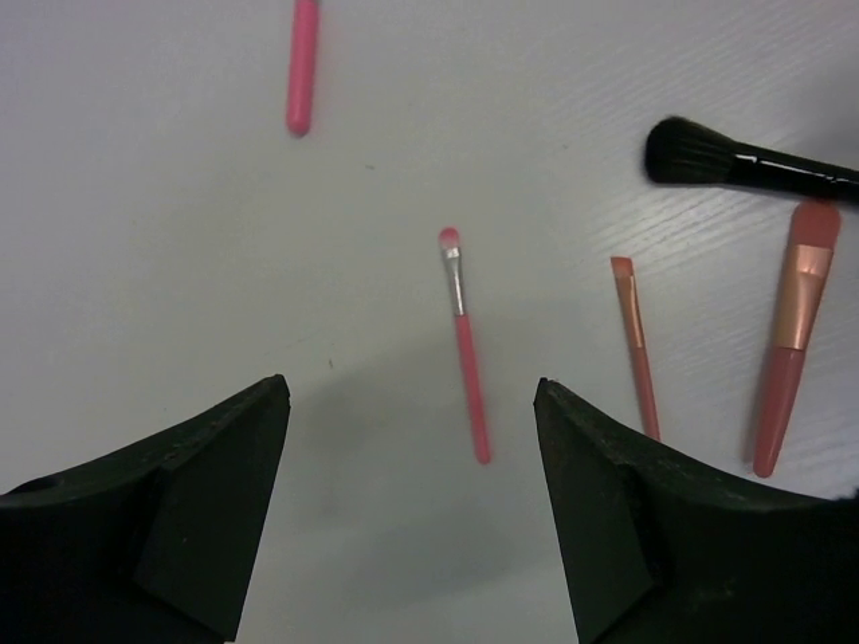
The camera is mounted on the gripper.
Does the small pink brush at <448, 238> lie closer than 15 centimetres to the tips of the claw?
Yes.

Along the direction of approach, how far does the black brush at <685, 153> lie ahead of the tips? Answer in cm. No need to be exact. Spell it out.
Ten centimetres.

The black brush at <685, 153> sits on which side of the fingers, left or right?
Right.

